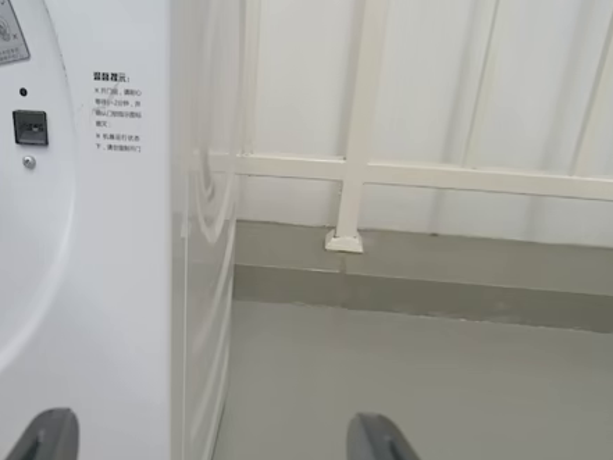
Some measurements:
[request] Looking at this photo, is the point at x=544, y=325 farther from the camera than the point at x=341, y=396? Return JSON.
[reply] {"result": true}
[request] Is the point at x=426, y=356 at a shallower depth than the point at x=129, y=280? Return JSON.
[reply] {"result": false}
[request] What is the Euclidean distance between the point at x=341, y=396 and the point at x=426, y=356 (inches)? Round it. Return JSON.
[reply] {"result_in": 8}
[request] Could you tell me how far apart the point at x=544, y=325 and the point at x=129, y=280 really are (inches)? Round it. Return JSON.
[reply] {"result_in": 39}
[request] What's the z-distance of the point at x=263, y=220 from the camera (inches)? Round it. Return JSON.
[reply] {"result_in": 54}
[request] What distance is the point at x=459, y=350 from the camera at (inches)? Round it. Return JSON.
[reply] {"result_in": 45}
